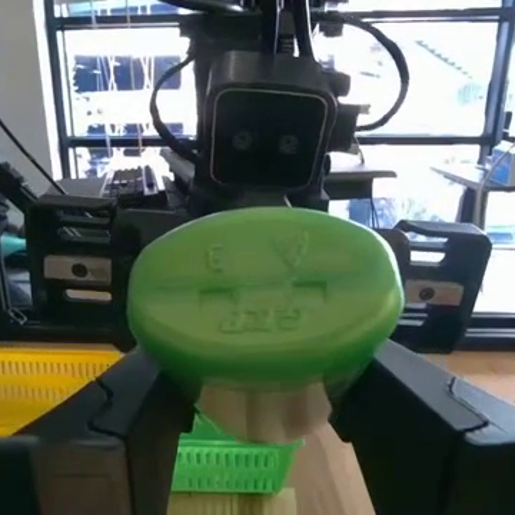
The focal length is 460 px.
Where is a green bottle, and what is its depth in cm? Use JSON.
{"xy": [263, 314], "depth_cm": 6.7}
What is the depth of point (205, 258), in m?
0.075
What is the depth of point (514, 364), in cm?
52.5
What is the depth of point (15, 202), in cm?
53.3
